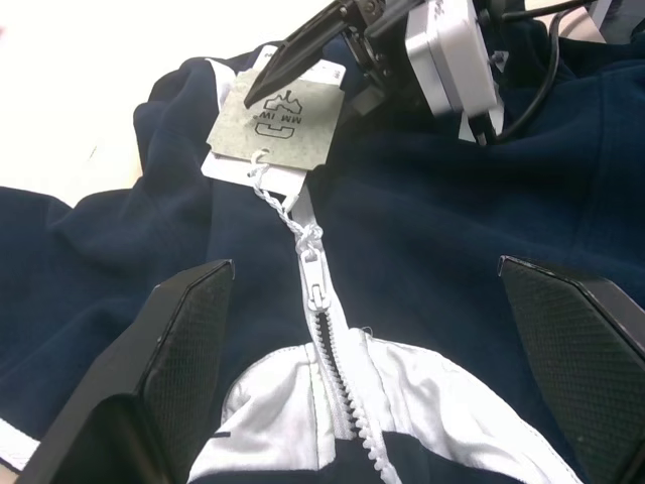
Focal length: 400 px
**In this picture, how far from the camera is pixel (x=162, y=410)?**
6.1 centimetres

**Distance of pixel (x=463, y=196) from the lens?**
20.0 centimetres

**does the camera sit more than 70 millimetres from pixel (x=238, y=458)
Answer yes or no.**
yes

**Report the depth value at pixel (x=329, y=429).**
14.1 centimetres

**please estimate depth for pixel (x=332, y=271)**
19.2 centimetres

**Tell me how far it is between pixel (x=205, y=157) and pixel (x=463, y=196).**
15.2 centimetres

